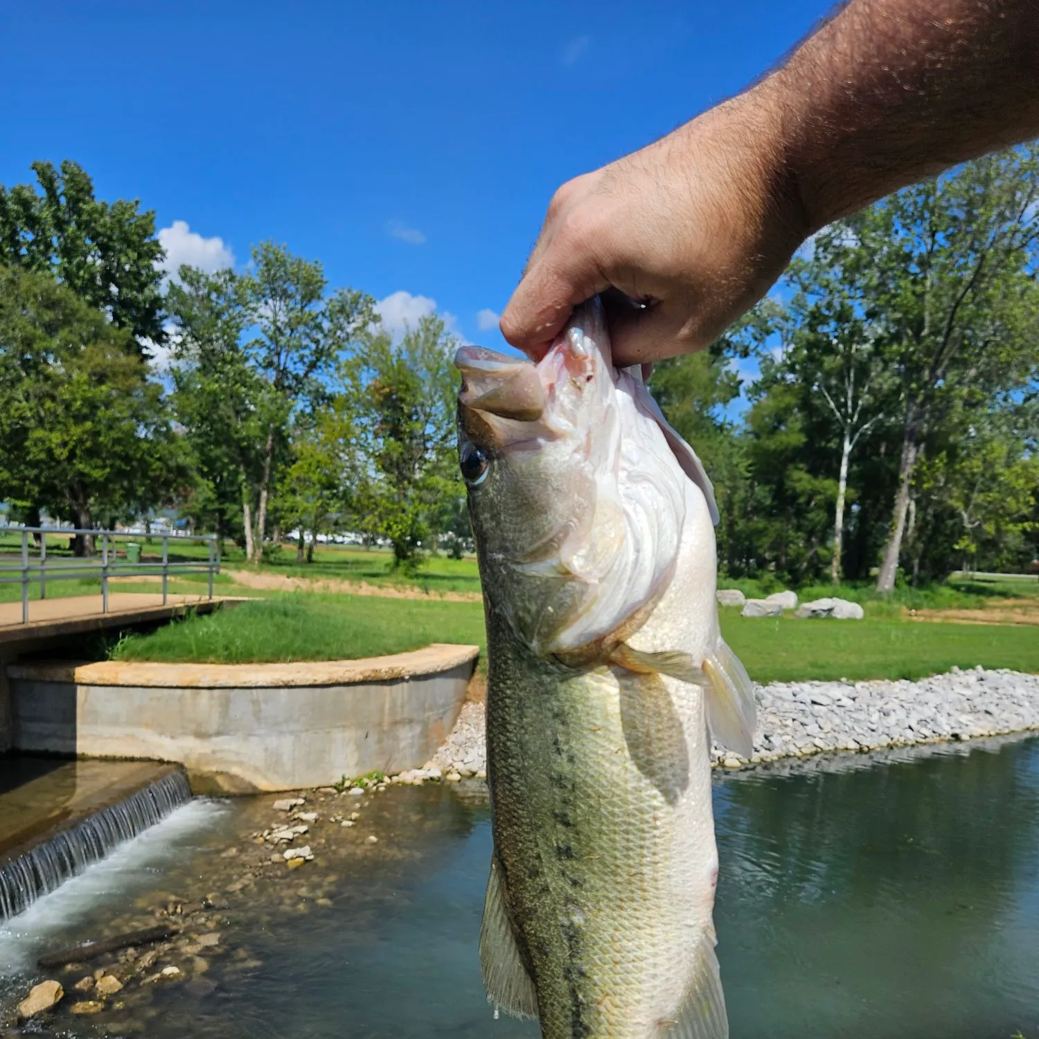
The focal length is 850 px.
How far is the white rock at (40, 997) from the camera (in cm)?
630.5
